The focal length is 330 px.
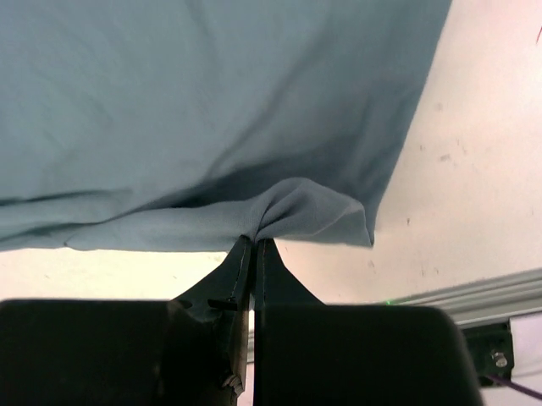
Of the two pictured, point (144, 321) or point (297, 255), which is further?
point (297, 255)

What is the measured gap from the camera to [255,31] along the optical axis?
0.628 feet

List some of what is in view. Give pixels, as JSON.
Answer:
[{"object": "table", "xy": [287, 257]}]

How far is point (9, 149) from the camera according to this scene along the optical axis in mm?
246

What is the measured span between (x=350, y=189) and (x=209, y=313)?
19.2 centimetres

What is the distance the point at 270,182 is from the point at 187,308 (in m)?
0.18

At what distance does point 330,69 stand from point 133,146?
0.14m

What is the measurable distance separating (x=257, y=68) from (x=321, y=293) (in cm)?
20.3

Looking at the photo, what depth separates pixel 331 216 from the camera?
176 mm

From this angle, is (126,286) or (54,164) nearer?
(54,164)

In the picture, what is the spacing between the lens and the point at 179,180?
0.25 metres

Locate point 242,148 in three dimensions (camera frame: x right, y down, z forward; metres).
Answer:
(-0.020, -0.041, 0.229)

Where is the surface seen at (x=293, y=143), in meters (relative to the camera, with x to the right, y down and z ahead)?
(0.015, -0.043, 0.222)

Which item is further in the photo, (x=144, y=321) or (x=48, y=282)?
(x=48, y=282)

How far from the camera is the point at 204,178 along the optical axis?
0.802 ft

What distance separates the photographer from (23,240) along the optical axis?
285 millimetres

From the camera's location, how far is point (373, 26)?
0.597ft

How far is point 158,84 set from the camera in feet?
0.69
